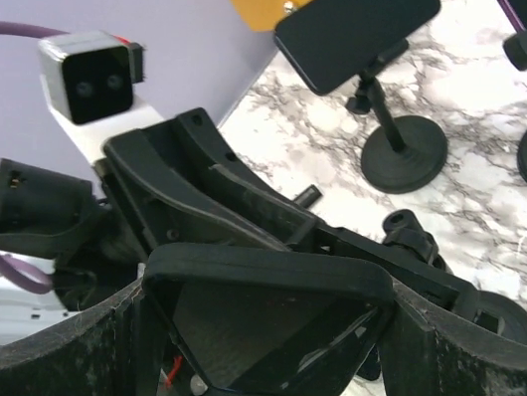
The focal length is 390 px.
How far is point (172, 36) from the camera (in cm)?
65.3
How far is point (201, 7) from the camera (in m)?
0.661
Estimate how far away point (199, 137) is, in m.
0.228
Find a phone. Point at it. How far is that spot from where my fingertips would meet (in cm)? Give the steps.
Where the fingertips would meet: pixel (270, 281), depth ≈ 14.9 cm
Phone: pixel (263, 332), depth ≈ 12.7 cm
Forward = object depth - fingertip depth = 12.7 - 14.9 = -2.2 cm
Right of the fingertips ≈ -0.1 cm
Down from the fingertips ≈ 1.4 cm
Total distance = √(forward² + right² + down²) = √((-2.2)² + (-0.1)² + 1.4²) = 2.6 cm
